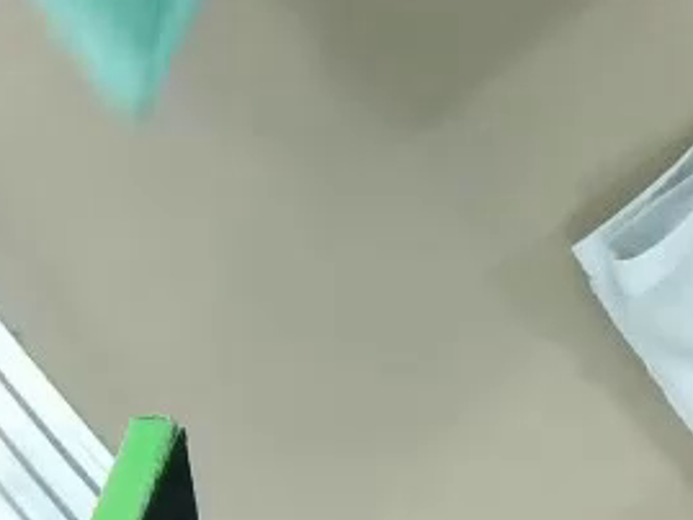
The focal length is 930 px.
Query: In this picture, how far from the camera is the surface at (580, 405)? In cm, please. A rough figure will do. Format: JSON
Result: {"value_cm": 48}
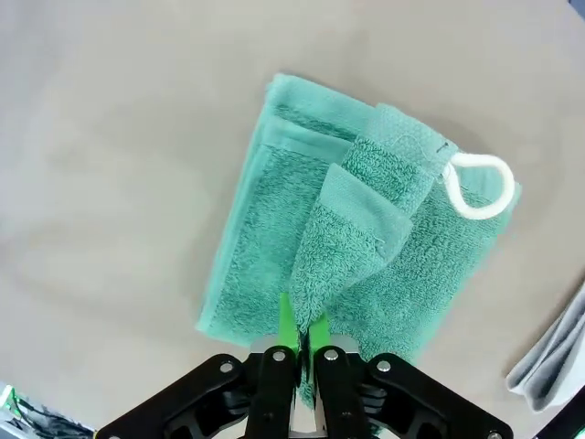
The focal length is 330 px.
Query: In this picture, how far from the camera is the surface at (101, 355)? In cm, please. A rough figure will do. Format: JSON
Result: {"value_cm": 25}
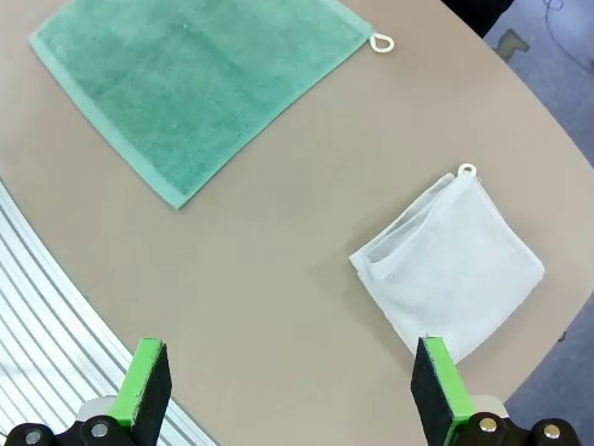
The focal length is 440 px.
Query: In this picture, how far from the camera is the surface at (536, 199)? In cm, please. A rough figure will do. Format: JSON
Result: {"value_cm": 51}
